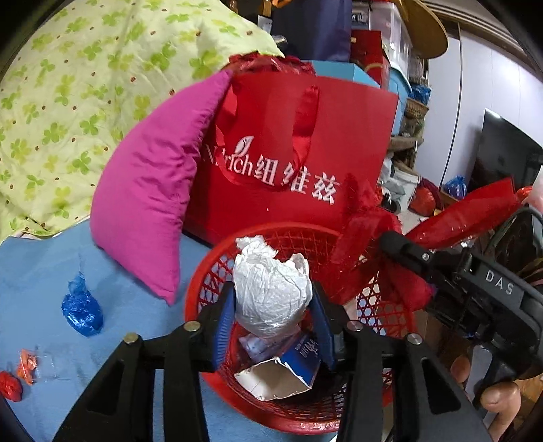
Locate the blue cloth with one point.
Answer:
(51, 265)

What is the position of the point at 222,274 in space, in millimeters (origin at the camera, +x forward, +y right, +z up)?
(228, -54, -47)

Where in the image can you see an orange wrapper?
[25,362]

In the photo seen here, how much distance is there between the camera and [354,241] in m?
0.151

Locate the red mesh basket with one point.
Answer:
[197,289]

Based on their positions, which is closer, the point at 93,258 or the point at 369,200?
the point at 369,200

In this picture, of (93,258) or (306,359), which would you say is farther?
(93,258)

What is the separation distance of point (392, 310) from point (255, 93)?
35.6cm

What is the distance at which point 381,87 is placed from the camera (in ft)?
1.696

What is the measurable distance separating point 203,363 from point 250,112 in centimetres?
32.0

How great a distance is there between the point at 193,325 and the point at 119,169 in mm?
353

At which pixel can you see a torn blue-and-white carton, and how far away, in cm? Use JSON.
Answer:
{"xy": [288, 367], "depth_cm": 14.2}

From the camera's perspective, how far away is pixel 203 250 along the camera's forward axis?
421 millimetres

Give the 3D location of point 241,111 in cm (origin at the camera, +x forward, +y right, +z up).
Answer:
(29.0, -4.7, 19.4)

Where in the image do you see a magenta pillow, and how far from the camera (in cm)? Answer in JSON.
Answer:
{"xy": [153, 197], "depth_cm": 27.0}

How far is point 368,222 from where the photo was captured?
0.145 metres

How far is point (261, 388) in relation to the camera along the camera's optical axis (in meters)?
0.152

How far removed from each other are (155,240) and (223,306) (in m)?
0.246

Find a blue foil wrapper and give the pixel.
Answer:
(81, 306)

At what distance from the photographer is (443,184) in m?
1.464

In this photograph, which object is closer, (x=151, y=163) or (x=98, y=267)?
(x=151, y=163)

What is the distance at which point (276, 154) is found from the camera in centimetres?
27.7

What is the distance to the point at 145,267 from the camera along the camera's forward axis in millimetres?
282
